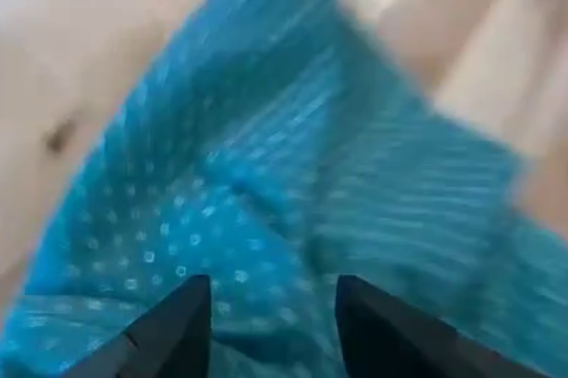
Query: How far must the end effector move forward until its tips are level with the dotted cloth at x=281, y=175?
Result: Approx. 45 mm.
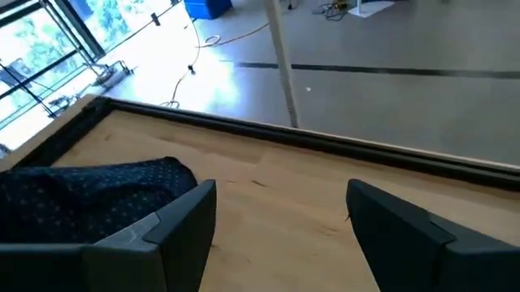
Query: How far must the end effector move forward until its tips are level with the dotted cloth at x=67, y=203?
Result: Approx. 175 mm.
